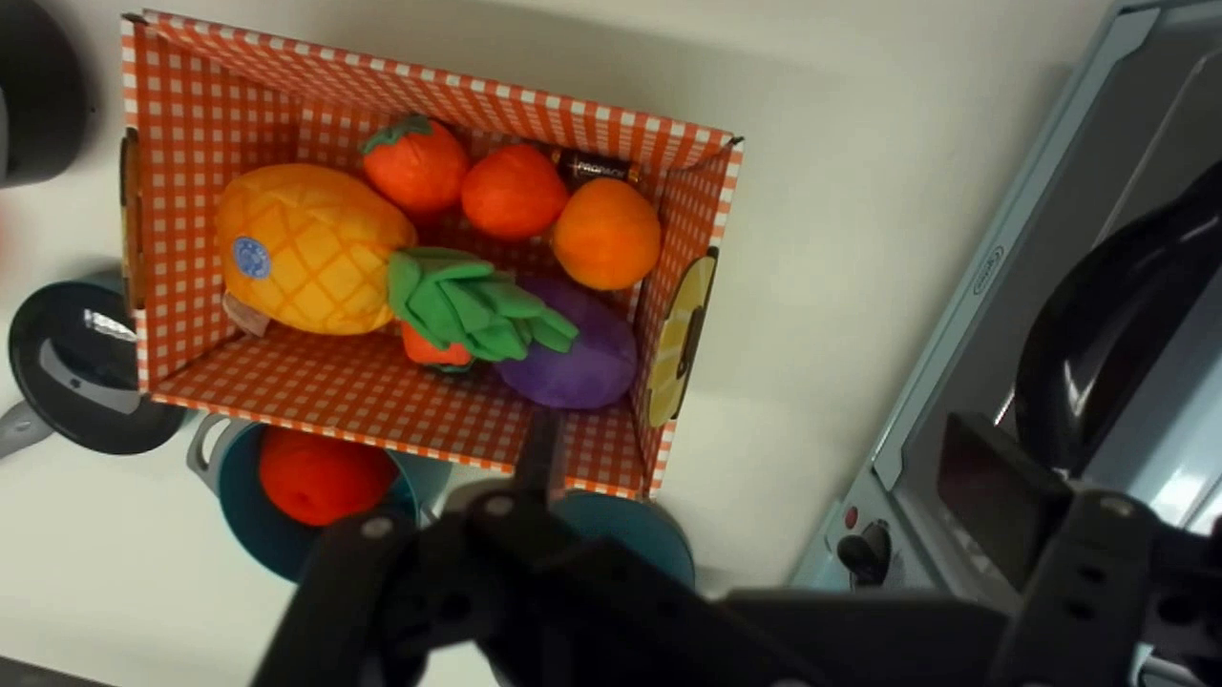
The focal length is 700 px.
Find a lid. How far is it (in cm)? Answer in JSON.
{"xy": [96, 382], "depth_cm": 41.5}
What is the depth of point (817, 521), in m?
0.456
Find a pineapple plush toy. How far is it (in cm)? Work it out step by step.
Pixel: (310, 250)
Endpoints: (214, 218), (387, 270)
Span in pixels = √((387 - 214)² + (270 - 218)²) = 181 px
True span ≈ 8.8 cm
Distance = focal length · true span / span in pixels = 700 · 8.8 / 181 = 34.0 cm
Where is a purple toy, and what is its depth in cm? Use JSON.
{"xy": [582, 366], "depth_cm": 35.6}
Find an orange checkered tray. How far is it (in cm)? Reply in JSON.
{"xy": [430, 84], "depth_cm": 29.7}
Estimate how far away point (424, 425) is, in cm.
35.8
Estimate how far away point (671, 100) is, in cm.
37.9
